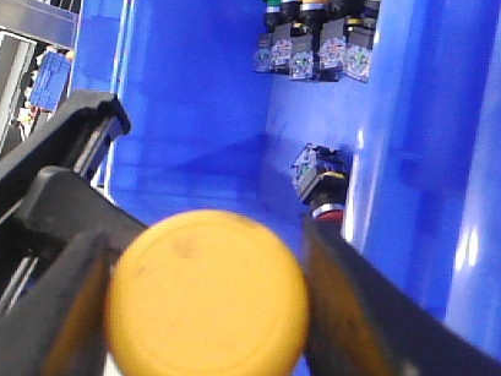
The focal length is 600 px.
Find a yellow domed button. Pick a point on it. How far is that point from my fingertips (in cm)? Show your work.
Where the fingertips would meet: pixel (205, 271), depth ~ 11.7 cm
Yellow domed button: pixel (206, 311), depth ~ 9.5 cm
Forward = object depth - fingertip depth = 9.5 - 11.7 = -2.2 cm
Right of the fingertips ~ 0.0 cm
Down from the fingertips ~ 0.0 cm
Straight-line distance = sqrt(forward**2 + right**2 + down**2) = sqrt((-2.2)**2 + 0.0**2 + 0.0**2) = 2.2 cm
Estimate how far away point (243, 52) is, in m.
0.594
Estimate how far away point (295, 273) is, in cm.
10.1
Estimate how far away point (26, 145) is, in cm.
18.6
